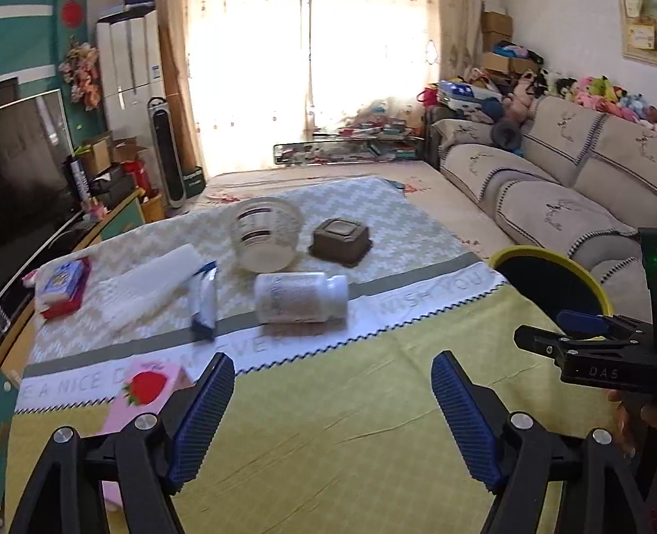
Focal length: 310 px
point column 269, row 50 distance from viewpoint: 219.7 centimetres
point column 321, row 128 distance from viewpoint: 266.2 centimetres
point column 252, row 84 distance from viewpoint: 235.7 centimetres
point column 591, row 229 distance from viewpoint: 90.0 centimetres
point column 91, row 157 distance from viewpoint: 144.3 centimetres
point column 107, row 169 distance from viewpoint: 161.2 centimetres
